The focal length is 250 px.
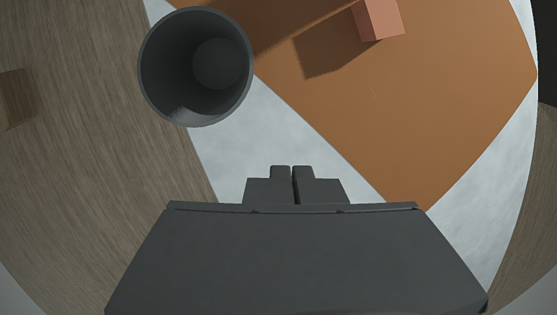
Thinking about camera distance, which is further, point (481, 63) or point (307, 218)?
point (481, 63)

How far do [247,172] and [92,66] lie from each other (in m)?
1.292

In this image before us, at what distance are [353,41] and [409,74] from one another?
7.5 centimetres

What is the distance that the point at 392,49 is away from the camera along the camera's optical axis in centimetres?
23.0

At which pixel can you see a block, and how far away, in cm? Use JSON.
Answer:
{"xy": [377, 19], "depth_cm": 18.4}

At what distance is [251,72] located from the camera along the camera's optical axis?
15.3cm

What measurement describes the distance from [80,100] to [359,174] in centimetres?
147.4

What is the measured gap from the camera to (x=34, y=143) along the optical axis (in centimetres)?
113.4

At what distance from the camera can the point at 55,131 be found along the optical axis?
1.118 metres

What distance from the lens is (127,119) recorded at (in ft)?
3.699

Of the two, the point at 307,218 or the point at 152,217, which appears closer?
the point at 307,218

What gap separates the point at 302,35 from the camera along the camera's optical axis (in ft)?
0.736

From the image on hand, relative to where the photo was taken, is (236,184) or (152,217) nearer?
(236,184)

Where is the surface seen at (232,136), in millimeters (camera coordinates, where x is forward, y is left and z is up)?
(263, 49, 23)

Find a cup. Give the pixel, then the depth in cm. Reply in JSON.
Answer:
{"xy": [195, 66], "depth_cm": 22.8}

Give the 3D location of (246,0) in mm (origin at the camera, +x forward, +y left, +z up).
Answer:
(208, 31, 153)

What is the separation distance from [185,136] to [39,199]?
58.83 inches

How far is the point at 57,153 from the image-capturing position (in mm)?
1173

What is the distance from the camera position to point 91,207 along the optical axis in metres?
1.334
